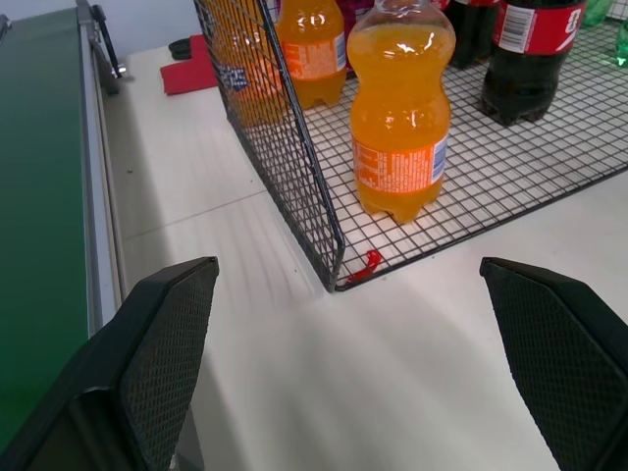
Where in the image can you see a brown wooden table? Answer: Not in this picture.
